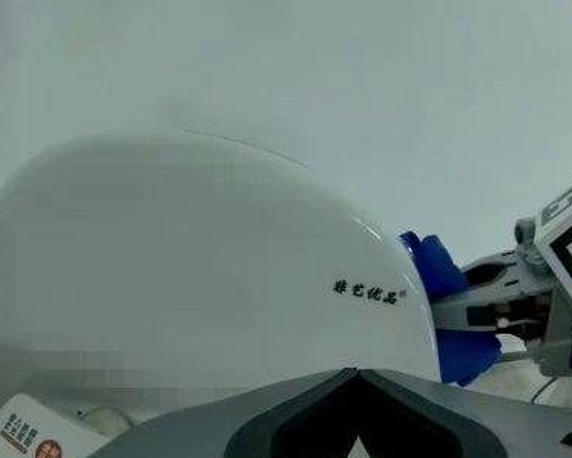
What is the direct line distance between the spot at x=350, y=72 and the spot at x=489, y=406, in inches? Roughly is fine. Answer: 19 inches
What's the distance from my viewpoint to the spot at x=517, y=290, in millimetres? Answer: 112 millimetres
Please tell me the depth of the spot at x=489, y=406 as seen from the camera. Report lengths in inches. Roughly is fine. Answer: 2 inches
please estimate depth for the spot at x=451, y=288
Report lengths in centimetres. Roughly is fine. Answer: 17 centimetres
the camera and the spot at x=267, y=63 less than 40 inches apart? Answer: Yes
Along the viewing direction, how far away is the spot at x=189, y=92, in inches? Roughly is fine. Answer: 16 inches
